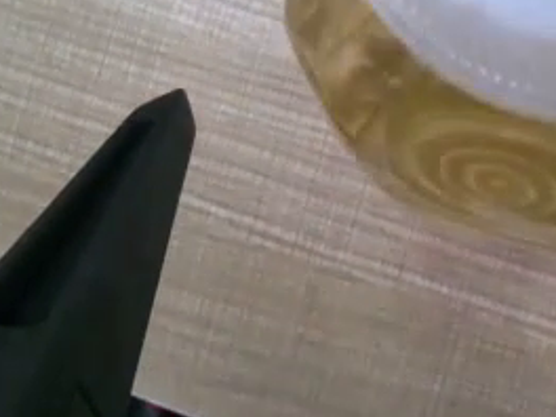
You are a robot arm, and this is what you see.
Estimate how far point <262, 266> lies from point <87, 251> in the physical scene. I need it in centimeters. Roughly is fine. About 13 cm.
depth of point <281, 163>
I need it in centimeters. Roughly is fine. About 22 cm.
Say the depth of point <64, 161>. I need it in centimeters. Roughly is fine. About 25 cm.
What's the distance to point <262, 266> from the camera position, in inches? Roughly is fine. About 9 in.
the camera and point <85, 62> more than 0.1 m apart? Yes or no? Yes.
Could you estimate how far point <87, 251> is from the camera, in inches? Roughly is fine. About 4 in.
